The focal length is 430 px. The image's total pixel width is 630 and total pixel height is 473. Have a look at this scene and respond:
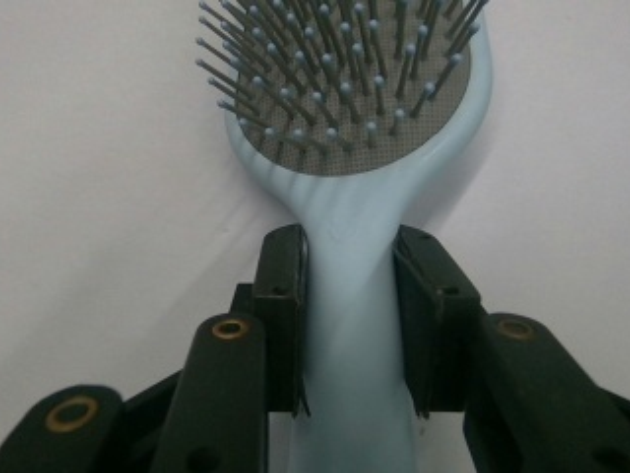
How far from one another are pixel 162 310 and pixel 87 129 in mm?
65

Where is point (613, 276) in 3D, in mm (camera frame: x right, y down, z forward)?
(80, 11, 117)

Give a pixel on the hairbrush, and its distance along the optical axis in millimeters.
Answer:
(357, 148), 96 millimeters

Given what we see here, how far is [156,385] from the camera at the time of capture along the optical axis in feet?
0.224

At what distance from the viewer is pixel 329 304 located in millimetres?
89

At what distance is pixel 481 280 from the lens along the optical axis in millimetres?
116

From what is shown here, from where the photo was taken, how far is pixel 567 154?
129 mm

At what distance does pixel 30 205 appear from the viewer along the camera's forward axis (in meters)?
0.124

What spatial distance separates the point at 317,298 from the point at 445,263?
1.06 inches

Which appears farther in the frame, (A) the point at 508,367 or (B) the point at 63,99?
(B) the point at 63,99

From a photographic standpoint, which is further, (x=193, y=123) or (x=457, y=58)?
(x=193, y=123)

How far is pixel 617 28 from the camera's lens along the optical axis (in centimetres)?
14.3

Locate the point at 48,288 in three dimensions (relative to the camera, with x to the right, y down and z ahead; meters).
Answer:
(-0.074, 0.015, 0.116)

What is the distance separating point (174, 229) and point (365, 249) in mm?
59

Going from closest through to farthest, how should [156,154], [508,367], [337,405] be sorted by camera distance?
[508,367]
[337,405]
[156,154]

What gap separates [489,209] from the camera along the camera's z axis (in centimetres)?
12.3

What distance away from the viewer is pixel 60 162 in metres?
0.129
